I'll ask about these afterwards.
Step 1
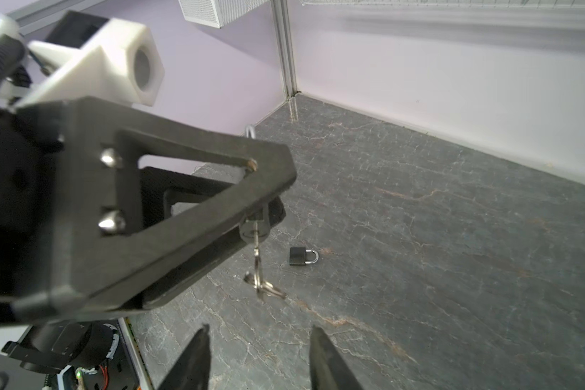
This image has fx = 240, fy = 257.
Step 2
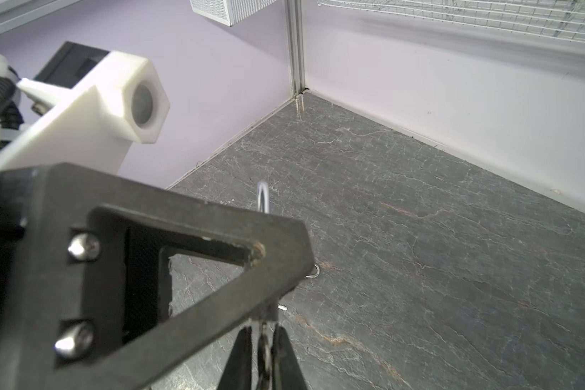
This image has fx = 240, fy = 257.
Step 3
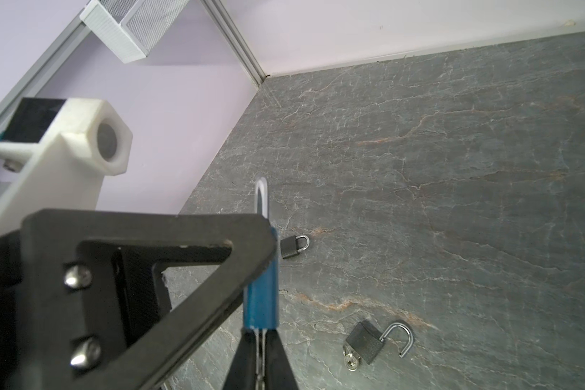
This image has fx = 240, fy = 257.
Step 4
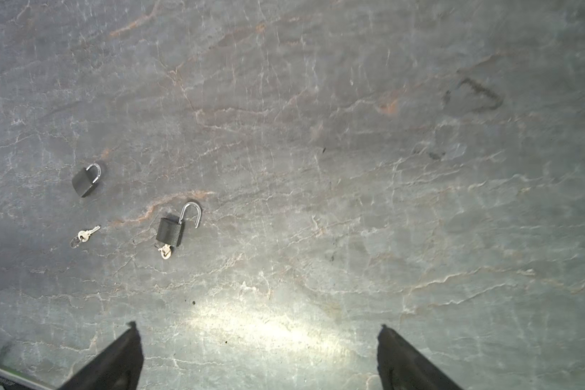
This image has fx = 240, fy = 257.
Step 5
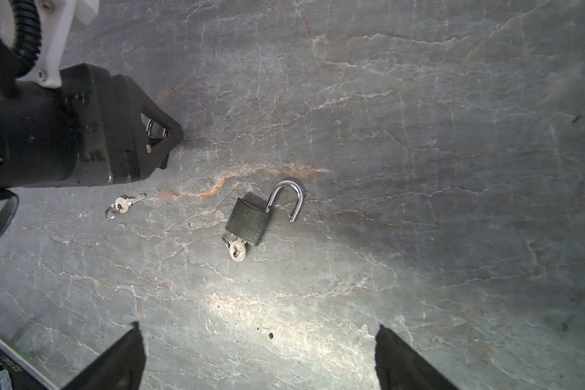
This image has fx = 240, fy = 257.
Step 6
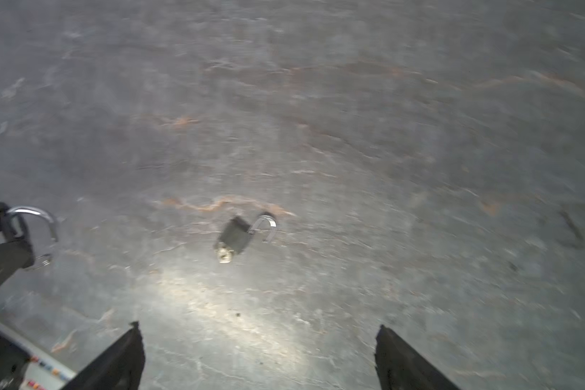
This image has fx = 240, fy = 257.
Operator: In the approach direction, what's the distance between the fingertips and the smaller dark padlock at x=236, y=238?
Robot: 18.2 centimetres.
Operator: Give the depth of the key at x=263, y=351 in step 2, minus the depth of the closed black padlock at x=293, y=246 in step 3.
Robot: -31.6 centimetres.
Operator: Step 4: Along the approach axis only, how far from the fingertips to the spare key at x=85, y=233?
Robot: 24.5 centimetres.
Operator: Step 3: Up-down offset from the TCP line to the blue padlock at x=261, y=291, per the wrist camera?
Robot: 2.2 centimetres up.
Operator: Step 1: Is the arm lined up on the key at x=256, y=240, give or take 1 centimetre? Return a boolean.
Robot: False
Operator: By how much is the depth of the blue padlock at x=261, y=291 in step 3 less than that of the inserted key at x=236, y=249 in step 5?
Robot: 12.0 centimetres.
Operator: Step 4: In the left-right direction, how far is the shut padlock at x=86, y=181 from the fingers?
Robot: 25.3 centimetres left.
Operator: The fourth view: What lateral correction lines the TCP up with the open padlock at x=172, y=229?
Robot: 10.9 centimetres left.
